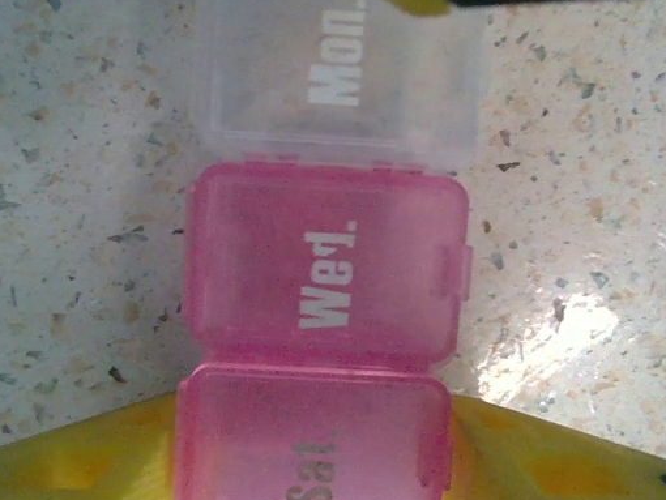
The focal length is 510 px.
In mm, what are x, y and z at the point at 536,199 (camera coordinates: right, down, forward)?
(38, -10, 98)

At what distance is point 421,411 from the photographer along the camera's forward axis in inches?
3.14

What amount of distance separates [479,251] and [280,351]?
0.145 feet

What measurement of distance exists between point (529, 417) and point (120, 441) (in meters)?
0.063

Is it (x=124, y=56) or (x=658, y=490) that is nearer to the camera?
(x=658, y=490)

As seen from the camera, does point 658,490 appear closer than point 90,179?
Yes

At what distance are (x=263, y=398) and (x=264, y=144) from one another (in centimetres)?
4.0

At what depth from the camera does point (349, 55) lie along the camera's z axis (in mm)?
82

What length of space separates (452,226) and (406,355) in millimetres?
21

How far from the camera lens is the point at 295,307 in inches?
2.98

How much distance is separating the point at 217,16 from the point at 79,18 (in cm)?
2.5

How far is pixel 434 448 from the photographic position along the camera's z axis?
0.265ft

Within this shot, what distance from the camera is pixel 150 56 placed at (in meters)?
0.088

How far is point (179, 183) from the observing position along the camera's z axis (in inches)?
3.58

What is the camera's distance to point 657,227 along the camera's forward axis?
10.1cm

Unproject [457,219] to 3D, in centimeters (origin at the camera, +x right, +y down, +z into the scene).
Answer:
(1.9, -0.5, 7.7)

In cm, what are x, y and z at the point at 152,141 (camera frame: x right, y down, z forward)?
(-3.3, -2.0, 9.0)

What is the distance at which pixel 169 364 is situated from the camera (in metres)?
0.094

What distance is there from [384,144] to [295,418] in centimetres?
4.5

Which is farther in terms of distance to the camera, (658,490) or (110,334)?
(110,334)

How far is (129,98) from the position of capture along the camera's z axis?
89mm
